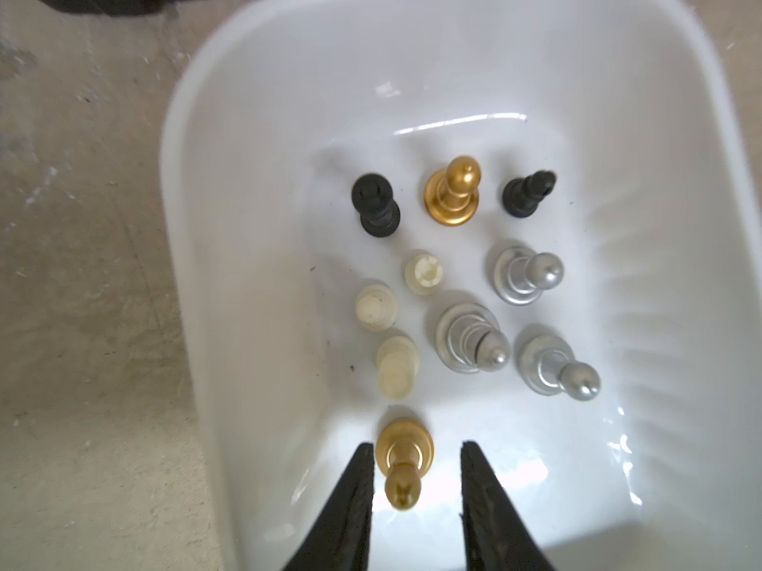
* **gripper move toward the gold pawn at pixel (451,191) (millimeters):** 12 right, 60 up, 64 forward
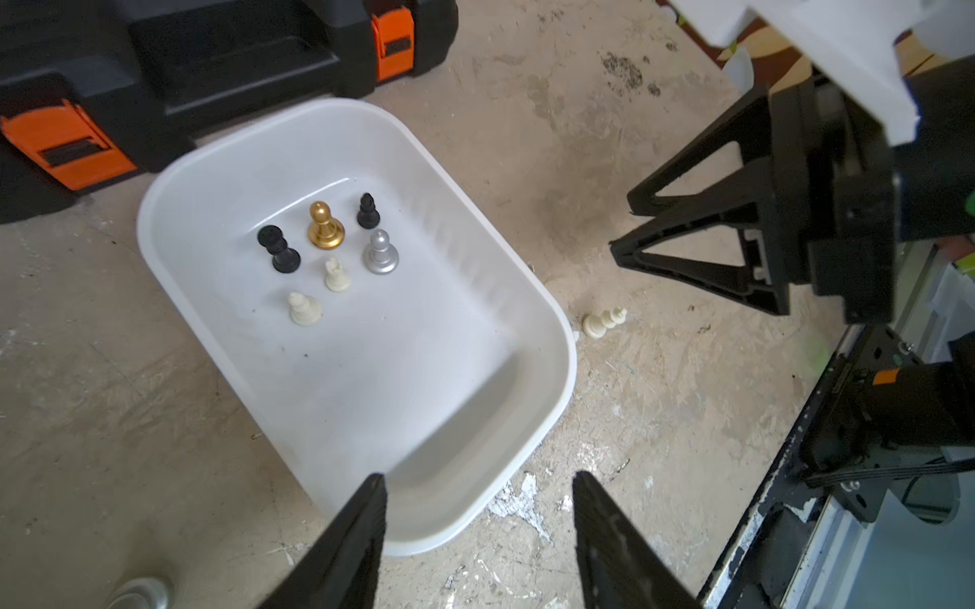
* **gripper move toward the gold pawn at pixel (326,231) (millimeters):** 114 left, 17 up, 180 forward
